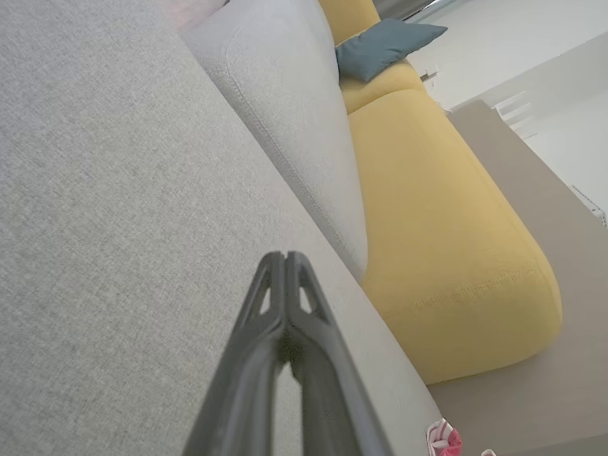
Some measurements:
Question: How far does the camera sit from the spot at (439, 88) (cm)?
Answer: 216.6 cm

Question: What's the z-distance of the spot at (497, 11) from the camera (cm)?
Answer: 253.5 cm

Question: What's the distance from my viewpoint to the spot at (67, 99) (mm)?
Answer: 201 mm

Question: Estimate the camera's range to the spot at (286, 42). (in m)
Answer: 0.903 m

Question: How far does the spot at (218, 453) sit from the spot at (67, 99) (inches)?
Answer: 8.4 in

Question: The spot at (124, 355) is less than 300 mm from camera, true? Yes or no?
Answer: yes

